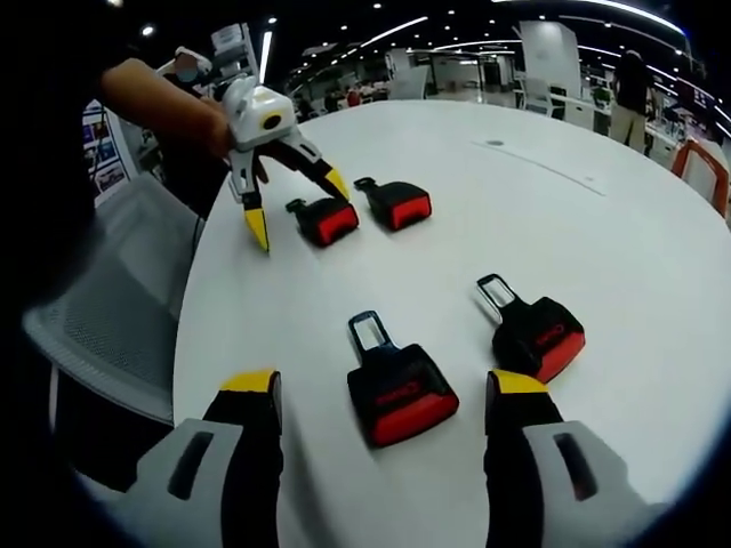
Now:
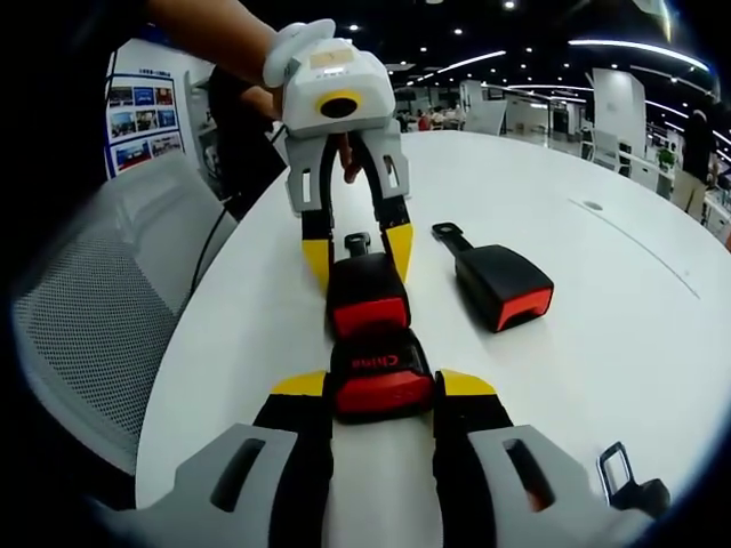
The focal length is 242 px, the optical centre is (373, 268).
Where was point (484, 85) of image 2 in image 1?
[410, 51]
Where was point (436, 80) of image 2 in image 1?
[361, 54]
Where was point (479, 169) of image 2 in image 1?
[396, 133]
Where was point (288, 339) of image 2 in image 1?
[266, 270]
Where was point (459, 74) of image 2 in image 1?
[383, 45]
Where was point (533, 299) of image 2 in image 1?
[415, 204]
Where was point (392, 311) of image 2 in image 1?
[324, 228]
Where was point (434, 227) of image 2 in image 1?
[355, 183]
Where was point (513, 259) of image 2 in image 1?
[403, 186]
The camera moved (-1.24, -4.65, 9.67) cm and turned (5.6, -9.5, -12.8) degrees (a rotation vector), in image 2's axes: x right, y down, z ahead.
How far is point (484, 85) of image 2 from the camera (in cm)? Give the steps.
Same point in image 1: (410, 51)
Lens distortion: too large to triangulate
Depth ~ 400.7 cm
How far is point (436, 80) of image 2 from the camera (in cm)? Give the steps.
Same point in image 1: (361, 54)
Lens distortion: too large to triangulate
Depth ~ 432.5 cm
